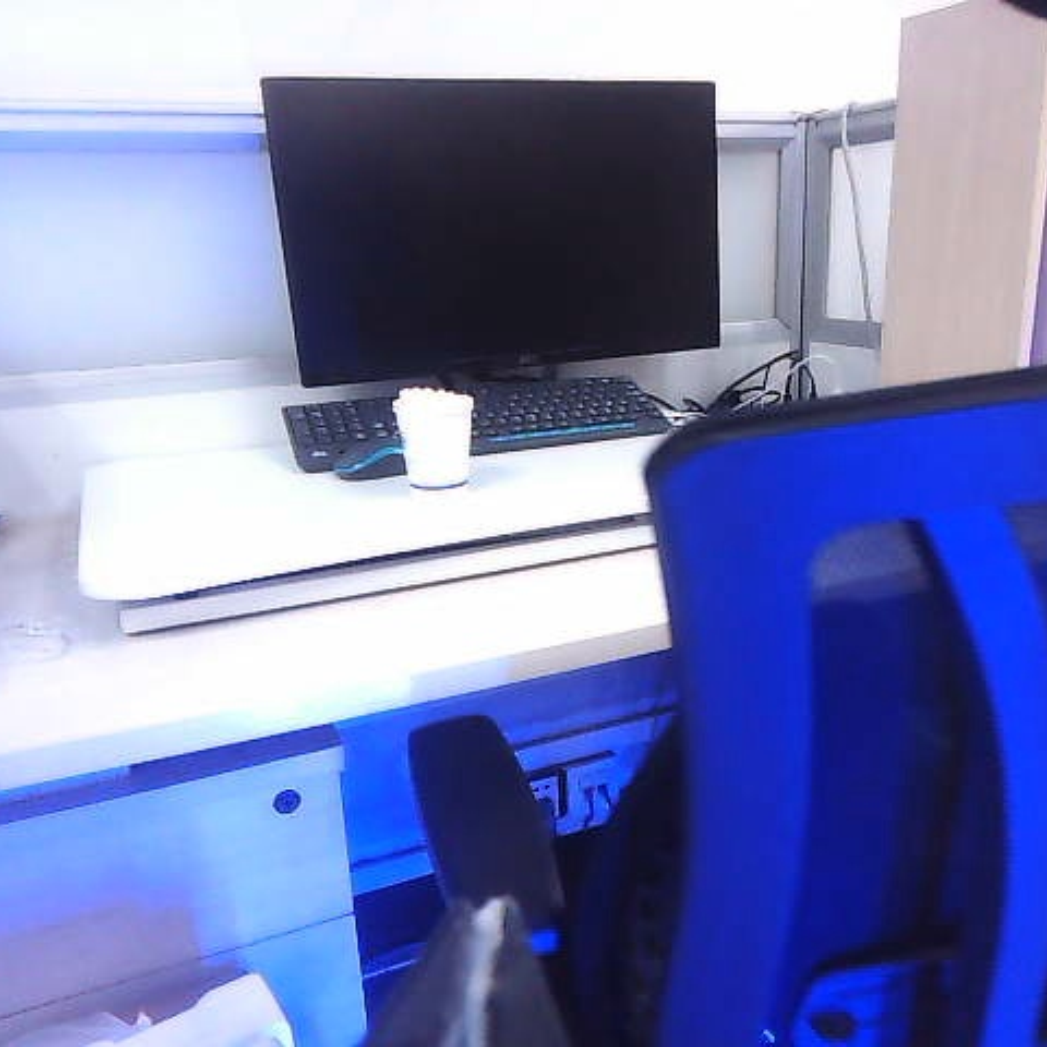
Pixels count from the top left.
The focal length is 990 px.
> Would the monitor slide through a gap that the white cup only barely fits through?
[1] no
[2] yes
1
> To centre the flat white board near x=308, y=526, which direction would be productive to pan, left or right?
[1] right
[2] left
2
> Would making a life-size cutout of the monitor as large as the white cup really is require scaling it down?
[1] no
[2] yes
2
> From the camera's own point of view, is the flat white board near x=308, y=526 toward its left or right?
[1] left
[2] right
1
